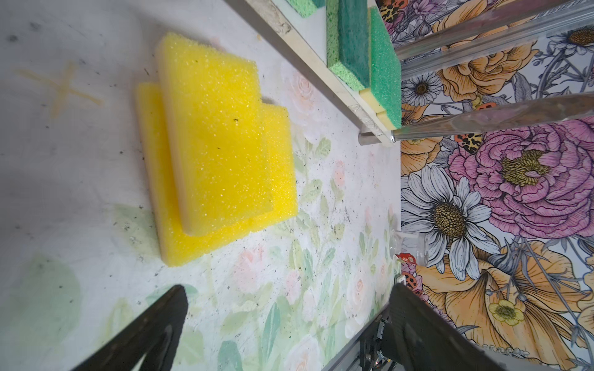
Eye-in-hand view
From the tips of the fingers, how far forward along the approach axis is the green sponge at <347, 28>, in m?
0.189

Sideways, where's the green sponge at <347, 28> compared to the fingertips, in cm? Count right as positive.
6.2

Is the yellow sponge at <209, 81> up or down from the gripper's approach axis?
up

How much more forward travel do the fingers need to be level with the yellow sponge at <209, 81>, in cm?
9.0

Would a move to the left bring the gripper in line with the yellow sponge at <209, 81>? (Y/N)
Y

